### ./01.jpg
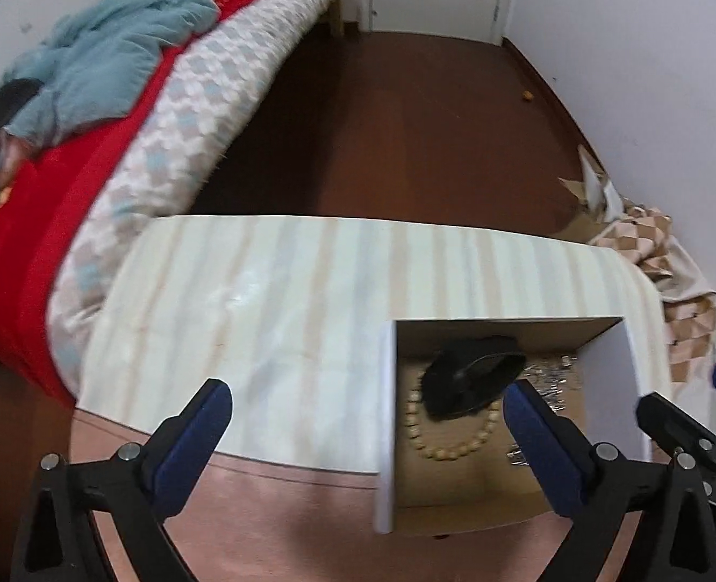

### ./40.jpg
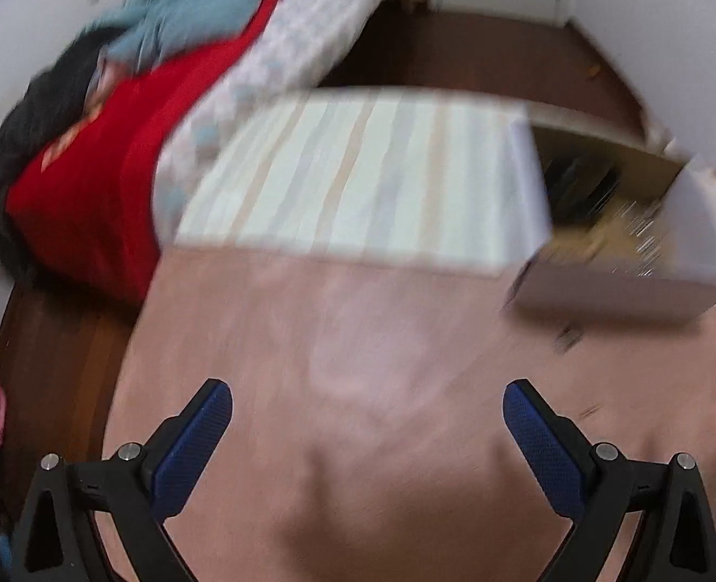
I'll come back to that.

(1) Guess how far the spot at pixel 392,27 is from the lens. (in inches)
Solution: about 54.6 in
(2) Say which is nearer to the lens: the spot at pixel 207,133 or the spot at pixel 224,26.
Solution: the spot at pixel 207,133
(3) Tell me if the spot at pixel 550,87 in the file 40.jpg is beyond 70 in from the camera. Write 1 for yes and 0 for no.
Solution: 0
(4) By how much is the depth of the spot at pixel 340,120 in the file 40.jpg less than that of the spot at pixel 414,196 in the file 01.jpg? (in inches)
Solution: 24.1 in
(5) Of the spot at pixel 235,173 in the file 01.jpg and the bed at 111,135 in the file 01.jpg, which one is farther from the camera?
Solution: the spot at pixel 235,173 in the file 01.jpg
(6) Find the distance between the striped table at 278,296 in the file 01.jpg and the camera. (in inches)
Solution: about 10.8 in
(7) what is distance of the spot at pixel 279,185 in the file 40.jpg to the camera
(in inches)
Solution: about 11.2 in
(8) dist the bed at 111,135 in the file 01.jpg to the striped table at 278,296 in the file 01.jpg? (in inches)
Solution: about 14.8 in
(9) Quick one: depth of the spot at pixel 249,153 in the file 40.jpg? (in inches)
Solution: about 12.4 in
